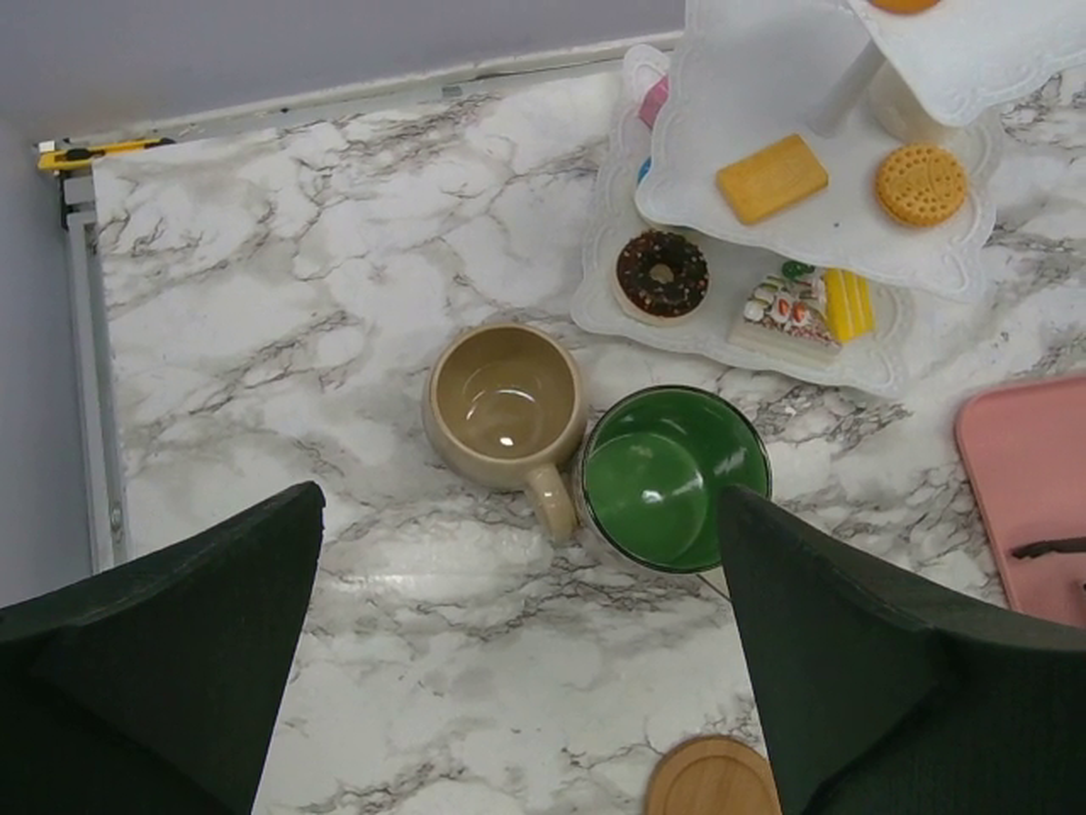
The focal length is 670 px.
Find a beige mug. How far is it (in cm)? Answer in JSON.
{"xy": [503, 406], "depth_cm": 45.2}
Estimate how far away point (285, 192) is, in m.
0.50
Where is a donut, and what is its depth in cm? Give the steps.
Position in the image: (662, 272)
Edge pixels: (616, 270), (706, 285)
Size in the image = √((706 - 616)² + (285 - 270)²) = 91 px
Actual size ≈ 6.4 cm
Distance from the camera = focal length · actual size / size in the image = 670 · 6.4 / 91 = 47.1 cm
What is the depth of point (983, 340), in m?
0.50
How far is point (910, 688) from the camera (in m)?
0.07
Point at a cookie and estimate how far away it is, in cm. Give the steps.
Position in the image: (922, 185)
Edge pixels: (876, 185), (968, 185)
Size in the image = 968 - 876 = 92 px
Actual size ≈ 5.1 cm
Distance from the camera = focal length · actual size / size in the image = 670 · 5.1 / 92 = 37.1 cm
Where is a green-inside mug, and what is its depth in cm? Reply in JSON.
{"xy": [662, 454], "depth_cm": 45.0}
